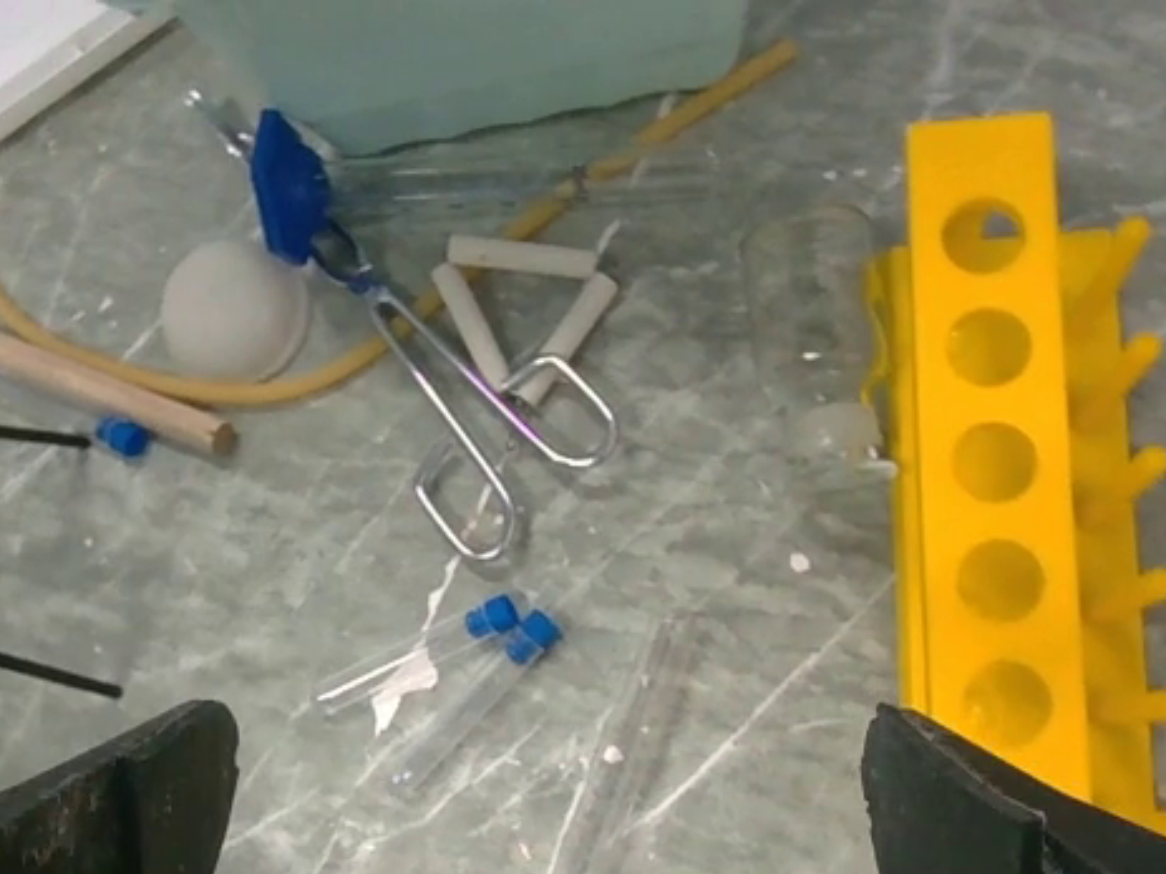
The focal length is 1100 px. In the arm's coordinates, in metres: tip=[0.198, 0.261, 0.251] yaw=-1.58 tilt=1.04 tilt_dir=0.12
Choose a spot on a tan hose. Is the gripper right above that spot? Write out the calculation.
Tan hose: pixel (202, 391)
Going straight down, the gripper lands at: (724, 761)
Offset right in the image: about -0.203 m
Offset up in the image: about 0.147 m
Image right, in the arm's axes = (cos(yaw), sin(yaw)) = (cos(-1.58), sin(-1.58)) = (-0.009, -1.000)
Image up, in the arm's axes = (-sin(yaw), cos(yaw)) = (1.000, -0.009)
Move = offset right * image right + offset up * image up = -0.203 * (-0.009, -1.000) + 0.147 * (1.000, -0.009) = (0.149, 0.202) m
Goal = tip + move = (0.198, 0.261) + (0.149, 0.202) = (0.347, 0.463) m
Length of the move = sqrt(0.149^2 + 0.202^2) = 0.251 m
Lined up (within 0.02 m)? 0.251 >= 0.02, so no
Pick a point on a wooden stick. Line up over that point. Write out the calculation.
Wooden stick: pixel (104, 396)
Going straight down, the gripper lands at: (724, 761)
Offset right in the image: about -0.245 m
Offset up in the image: about 0.147 m
Image right, in the arm's axes = (cos(yaw), sin(yaw)) = (cos(-1.58), sin(-1.58)) = (-0.009, -1.000)
Image up, in the arm's axes = (-sin(yaw), cos(yaw)) = (1.000, -0.009)
Move = offset right * image right + offset up * image up = -0.245 * (-0.009, -1.000) + 0.147 * (1.000, -0.009) = (0.149, 0.244) m
Goal = tip + move = (0.198, 0.261) + (0.149, 0.244) = (0.347, 0.505) m
Length of the move = sqrt(0.149^2 + 0.244^2) = 0.286 m
Lined up to begin with (within 0.02 m)? 0.286 >= 0.02, so no
